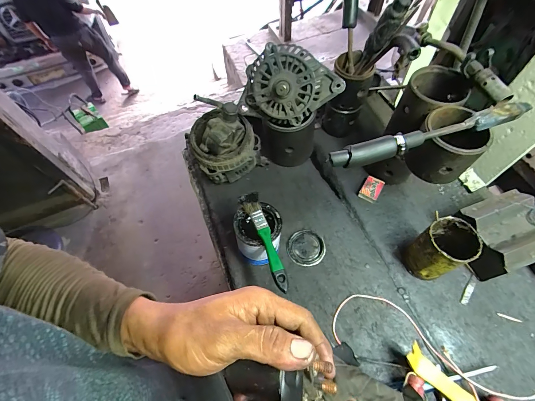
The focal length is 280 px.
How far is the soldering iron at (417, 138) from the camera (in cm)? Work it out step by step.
Edge pixels: (329, 162), (532, 106)
Actual size across the line of sight ~ 28.1 cm
Size in the image = sqrt((532 - 329)**2 + (162 - 106)**2) = 211 px
Distance from the camera = focal length * actual size / size in the image = 280 * 28.1 / 211 = 37.3 cm
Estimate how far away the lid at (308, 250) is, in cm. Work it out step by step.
Edge pixels: (286, 248), (326, 248)
Actual size across the line of sight ~ 7.9 cm
Size in the image = 326 - 286 = 40 px
Distance from the camera = focal length * actual size / size in the image = 280 * 7.9 / 40 = 55.3 cm
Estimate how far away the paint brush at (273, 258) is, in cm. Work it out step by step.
Edge pixels: (247, 193), (282, 292)
Actual size across the line of sight ~ 17.0 cm
Size in the image = sqrt((282 - 247)**2 + (292 - 193)**2) = 105 px
Distance from the camera = focal length * actual size / size in the image = 280 * 17.0 / 105 = 45.3 cm
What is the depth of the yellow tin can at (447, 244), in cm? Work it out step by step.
Edge pixels: (404, 265), (475, 229)
Actual size across the line of sight ~ 13.7 cm
Size in the image = sqrt((475 - 404)**2 + (265 - 229)**2) = 80 px
Distance from the camera = focal length * actual size / size in the image = 280 * 13.7 / 80 = 48.0 cm
